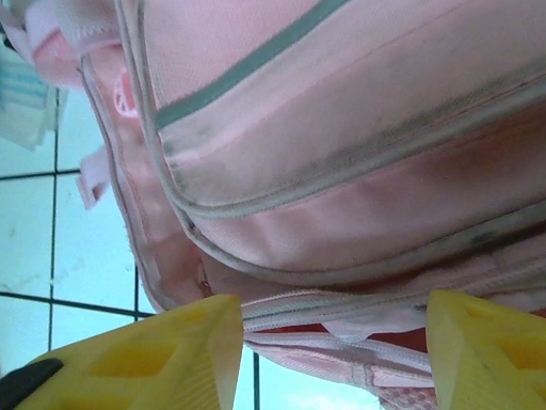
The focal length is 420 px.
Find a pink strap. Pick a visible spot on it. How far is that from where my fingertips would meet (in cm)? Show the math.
Where the fingertips would meet: pixel (332, 315), depth ≈ 9.3 cm
Pink strap: pixel (94, 178), depth ≈ 31.1 cm
Ahead = object depth − fingertip depth = 31.1 − 9.3 = 21.8 cm
Right of the fingertips ≈ -17.2 cm
Down from the fingertips ≈ -2.0 cm
Straight-line distance = √(ahead² + right² + down²) = √(21.8² + (-17.2)² + (-2.0)²) = 27.8 cm
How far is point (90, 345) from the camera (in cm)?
6.9
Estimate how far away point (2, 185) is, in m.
0.374
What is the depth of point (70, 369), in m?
0.062
